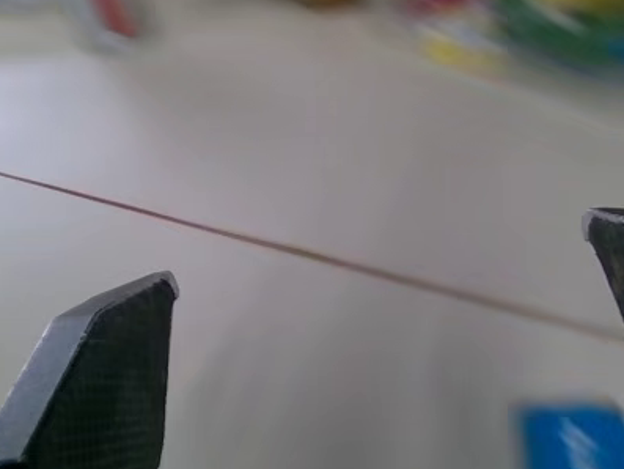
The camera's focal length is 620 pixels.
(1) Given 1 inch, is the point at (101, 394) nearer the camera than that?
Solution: No
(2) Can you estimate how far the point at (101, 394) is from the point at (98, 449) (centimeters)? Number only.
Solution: 0.6
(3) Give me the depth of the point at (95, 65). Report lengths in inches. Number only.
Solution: 12.7
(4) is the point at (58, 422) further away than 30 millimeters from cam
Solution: Yes
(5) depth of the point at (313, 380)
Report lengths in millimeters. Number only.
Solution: 194
